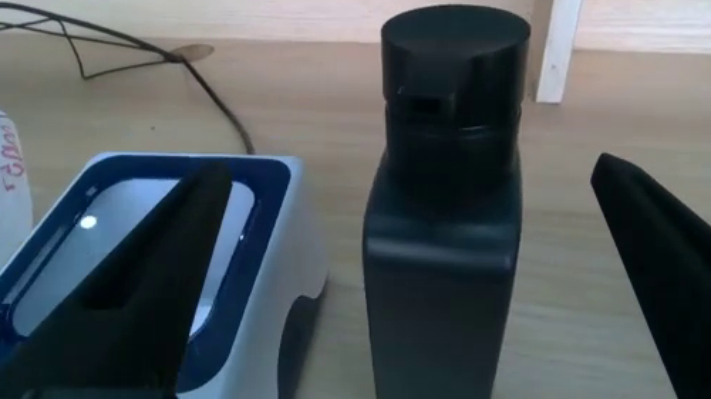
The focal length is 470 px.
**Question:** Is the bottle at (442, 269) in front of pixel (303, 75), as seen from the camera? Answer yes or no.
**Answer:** Yes.

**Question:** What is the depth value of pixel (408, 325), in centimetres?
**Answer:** 11.6 cm.

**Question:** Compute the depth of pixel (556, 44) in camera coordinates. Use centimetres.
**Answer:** 30.2 cm.

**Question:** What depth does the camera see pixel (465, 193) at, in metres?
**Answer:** 0.102 m.

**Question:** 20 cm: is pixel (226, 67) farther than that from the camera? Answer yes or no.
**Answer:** Yes.

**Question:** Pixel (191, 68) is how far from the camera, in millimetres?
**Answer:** 401 mm.

